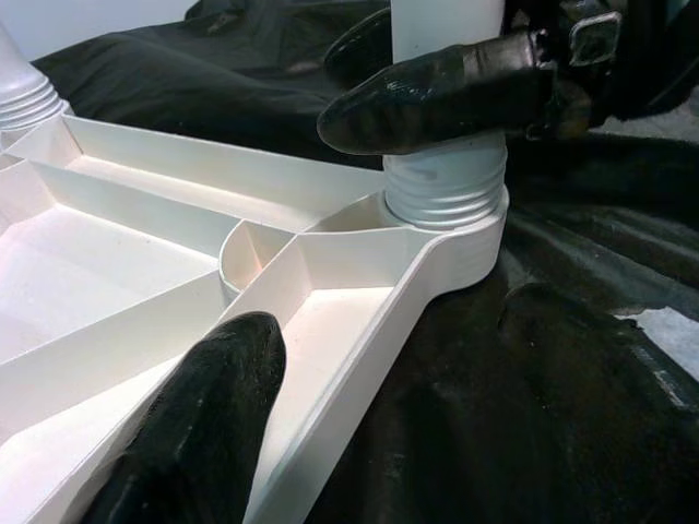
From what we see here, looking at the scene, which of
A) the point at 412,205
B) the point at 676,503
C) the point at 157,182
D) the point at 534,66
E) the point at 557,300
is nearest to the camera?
the point at 676,503

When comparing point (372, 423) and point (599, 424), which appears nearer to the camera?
point (599, 424)

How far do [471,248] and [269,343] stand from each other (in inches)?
4.16

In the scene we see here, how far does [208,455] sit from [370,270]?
4.78 inches

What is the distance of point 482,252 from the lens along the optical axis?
0.176m

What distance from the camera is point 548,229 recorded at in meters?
0.212

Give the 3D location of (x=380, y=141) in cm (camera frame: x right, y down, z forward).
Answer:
(0.9, -3.8, 13.9)

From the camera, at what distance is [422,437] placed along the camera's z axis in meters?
0.144

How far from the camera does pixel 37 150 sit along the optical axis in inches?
11.80

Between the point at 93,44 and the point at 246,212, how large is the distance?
348 mm

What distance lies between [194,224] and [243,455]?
0.163 metres

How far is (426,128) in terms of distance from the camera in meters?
0.129

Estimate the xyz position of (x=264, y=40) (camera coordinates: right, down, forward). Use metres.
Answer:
(-0.091, -0.234, 0.468)

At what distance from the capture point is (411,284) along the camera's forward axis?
6.00 inches

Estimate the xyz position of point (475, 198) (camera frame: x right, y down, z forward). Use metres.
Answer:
(0.045, -0.023, 0.160)

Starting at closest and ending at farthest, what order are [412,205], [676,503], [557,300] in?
[676,503] < [557,300] < [412,205]

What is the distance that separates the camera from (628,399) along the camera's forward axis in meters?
0.065

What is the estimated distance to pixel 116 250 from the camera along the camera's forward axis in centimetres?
23.9

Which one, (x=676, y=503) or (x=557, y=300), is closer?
(x=676, y=503)

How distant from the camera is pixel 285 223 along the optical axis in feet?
0.783

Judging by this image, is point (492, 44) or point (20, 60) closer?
point (492, 44)

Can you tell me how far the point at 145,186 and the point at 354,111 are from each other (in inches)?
7.72

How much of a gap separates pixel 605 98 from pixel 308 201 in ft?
0.471
